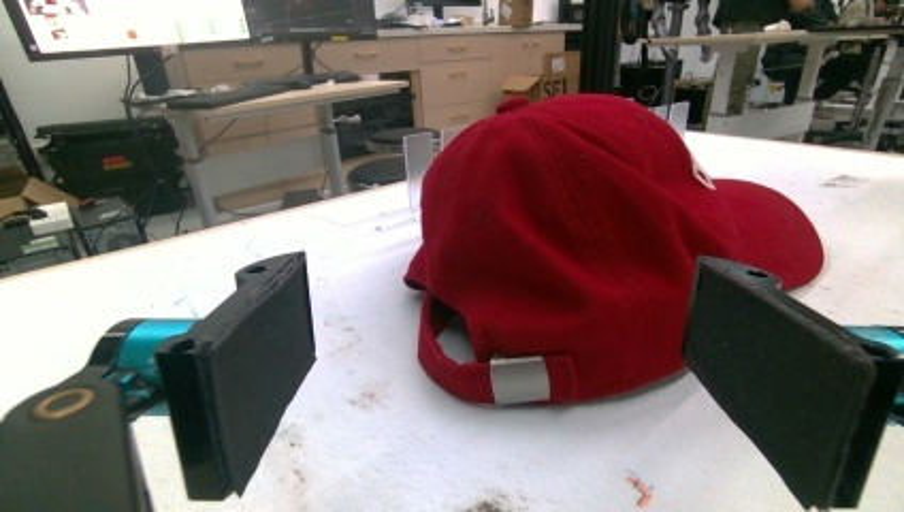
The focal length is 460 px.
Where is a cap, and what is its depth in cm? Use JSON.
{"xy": [595, 233], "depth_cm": 18.6}
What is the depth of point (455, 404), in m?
0.191
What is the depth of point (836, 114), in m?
3.201
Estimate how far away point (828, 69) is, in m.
2.793
